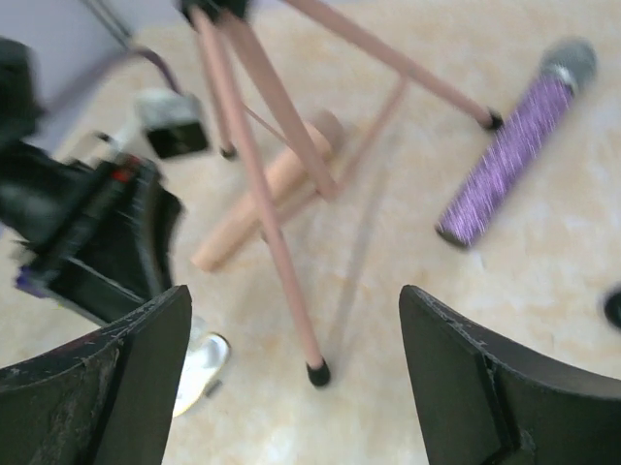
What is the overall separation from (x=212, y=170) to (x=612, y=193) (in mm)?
449

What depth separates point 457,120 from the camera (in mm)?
467

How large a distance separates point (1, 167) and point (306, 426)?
308 millimetres

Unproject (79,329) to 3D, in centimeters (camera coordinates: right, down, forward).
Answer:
(-28.9, 12.2, 51.8)

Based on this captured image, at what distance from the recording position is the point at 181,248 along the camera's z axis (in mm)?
522

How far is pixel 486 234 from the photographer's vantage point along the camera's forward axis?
395 millimetres

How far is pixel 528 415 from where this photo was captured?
62 millimetres

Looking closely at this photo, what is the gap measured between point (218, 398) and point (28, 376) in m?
0.37

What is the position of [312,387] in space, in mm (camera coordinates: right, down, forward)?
(2, 142, 385)

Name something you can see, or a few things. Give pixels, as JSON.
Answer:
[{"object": "pink peg", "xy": [269, 189]}]

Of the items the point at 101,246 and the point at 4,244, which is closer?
the point at 101,246

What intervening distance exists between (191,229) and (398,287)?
274 millimetres

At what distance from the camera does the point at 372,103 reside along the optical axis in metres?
0.53

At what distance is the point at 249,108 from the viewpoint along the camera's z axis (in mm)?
602

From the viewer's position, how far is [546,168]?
40.5 cm

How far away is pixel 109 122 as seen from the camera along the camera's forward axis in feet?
2.36

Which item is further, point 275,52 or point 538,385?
point 275,52

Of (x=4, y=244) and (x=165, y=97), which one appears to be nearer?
(x=165, y=97)
